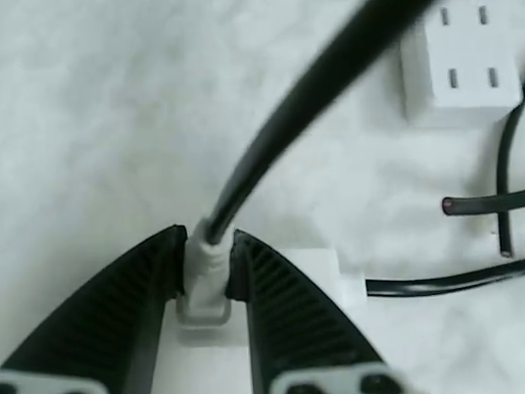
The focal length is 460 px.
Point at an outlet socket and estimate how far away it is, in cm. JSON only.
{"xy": [316, 264], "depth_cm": 14.8}
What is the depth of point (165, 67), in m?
0.183
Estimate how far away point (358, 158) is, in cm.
16.2
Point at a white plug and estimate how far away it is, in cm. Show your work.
Position in the image: (199, 286)
Edge pixels: (183, 273), (229, 276)
Apparent size = sqrt((229 - 183)^2 + (276 - 273)^2) = 46 px
Physical size: about 1.3 cm
Distance = focal length * physical size / apparent size = 460 * 1.3 / 46 = 13.0 cm
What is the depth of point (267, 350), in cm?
8.8
